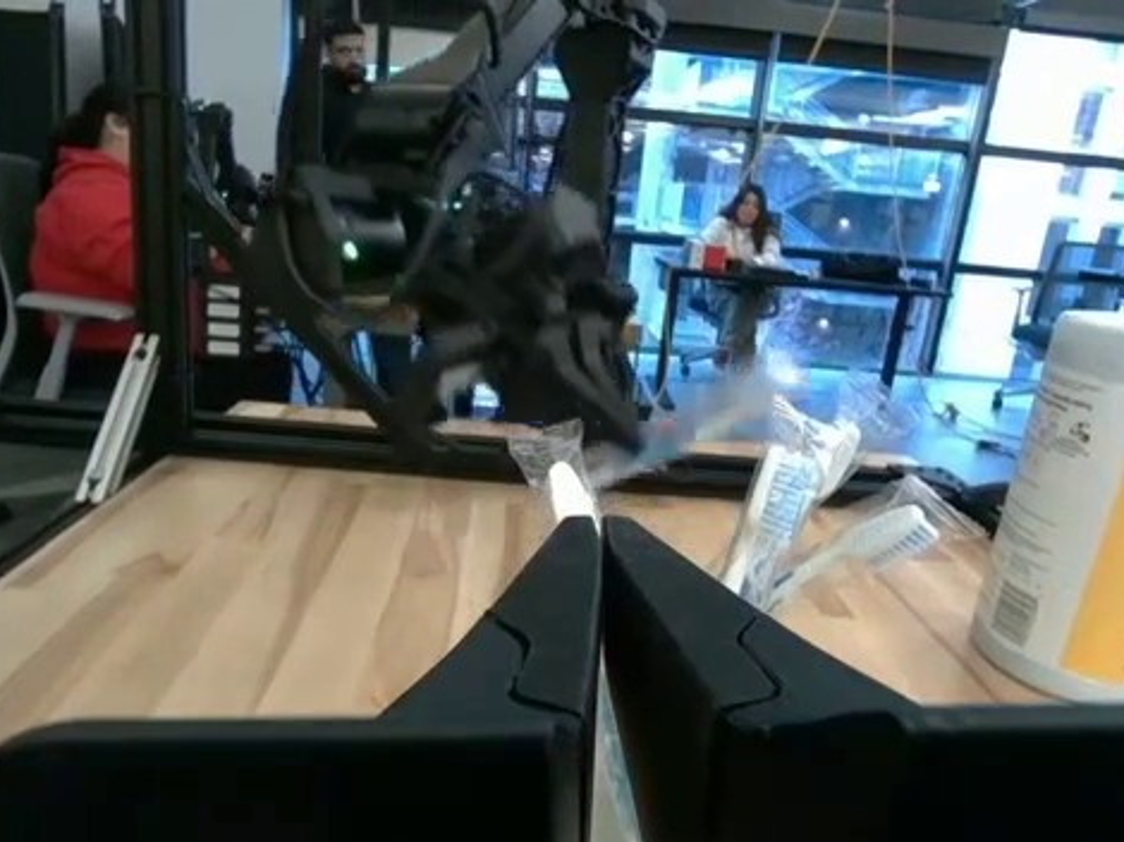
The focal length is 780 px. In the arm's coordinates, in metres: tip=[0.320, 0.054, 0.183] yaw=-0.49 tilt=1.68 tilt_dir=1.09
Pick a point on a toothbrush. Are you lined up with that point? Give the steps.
Toothbrush: pixel (895, 534)
Going straight down, the gripper lands: below the image
Error right in the image ≈ 0.115 m
Error up in the image ≈ 0.148 m
Image right, in the arm's axes = (cos(yaw), sin(yaw)) = (cos(-0.49), sin(-0.49)) = (0.882, -0.471)
Image up, in the arm's axes = (-sin(yaw), cos(yaw)) = (0.471, 0.882)
Move = error right × image right + error up × image up = 0.115 × (0.882, -0.471) + 0.148 × (0.471, 0.882) = (0.171, 0.076) m
Goal = tip + move = (0.320, 0.054) + (0.171, 0.076) = (0.491, 0.130) m
Length of the move = √(0.171² + 0.076²) = 0.187 m
Lined up (within 0.02 m)? 0.187 ≥ 0.02, so no
